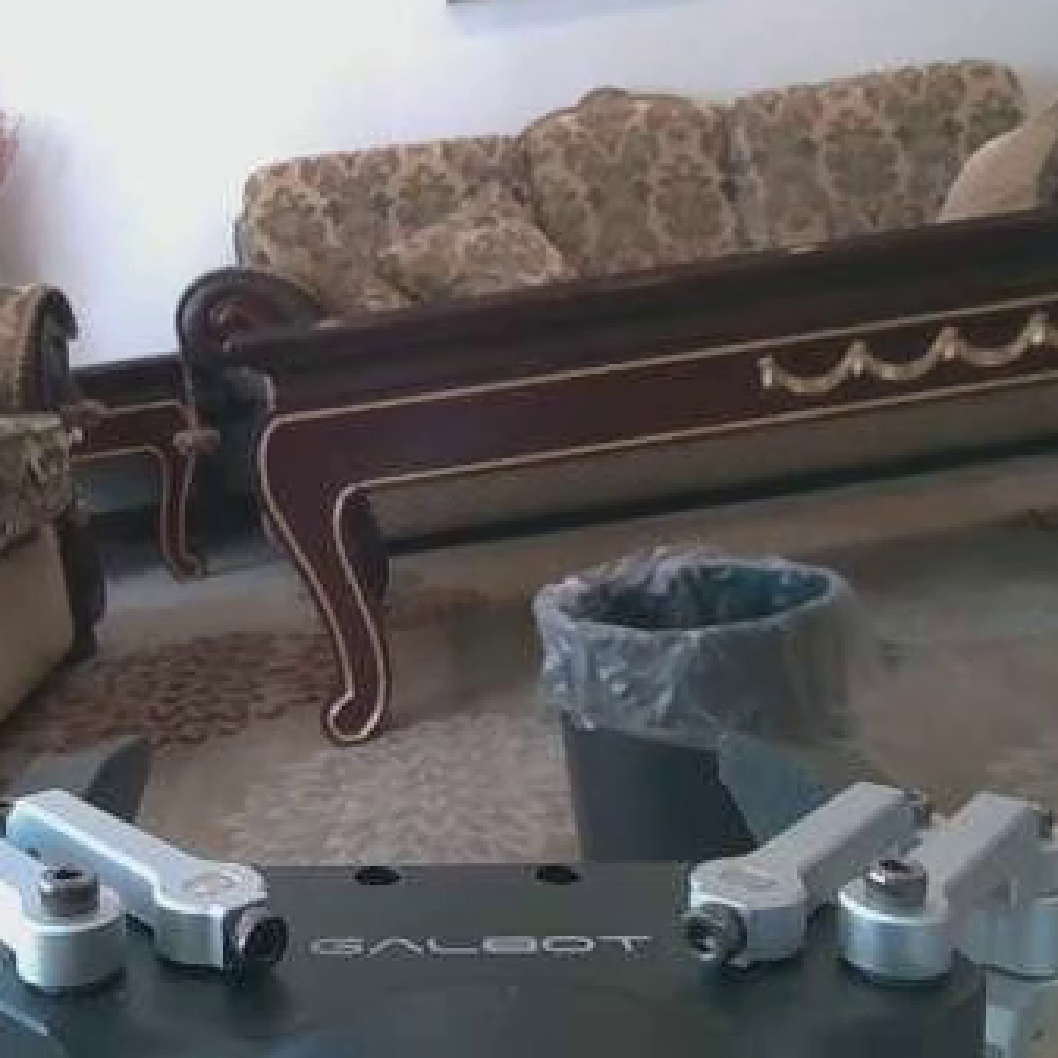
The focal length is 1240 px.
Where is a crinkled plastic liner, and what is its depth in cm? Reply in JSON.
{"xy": [673, 645], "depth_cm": 81.8}
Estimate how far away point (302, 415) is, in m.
1.455
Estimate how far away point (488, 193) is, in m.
3.135
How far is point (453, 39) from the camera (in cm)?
341.8
